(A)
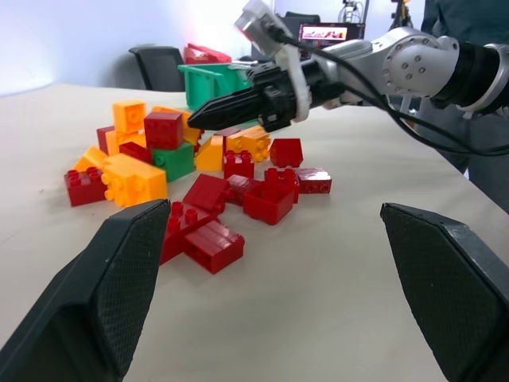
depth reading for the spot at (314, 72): 0.283 m
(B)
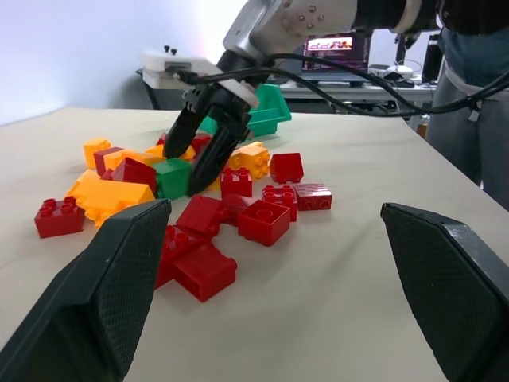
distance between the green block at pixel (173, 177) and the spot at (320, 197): 0.136 m
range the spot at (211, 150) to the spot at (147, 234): 0.215 m
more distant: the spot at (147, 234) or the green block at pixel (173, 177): The green block at pixel (173, 177)
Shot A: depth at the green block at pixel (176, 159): 0.295 m
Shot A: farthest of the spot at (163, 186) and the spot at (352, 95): The spot at (352, 95)
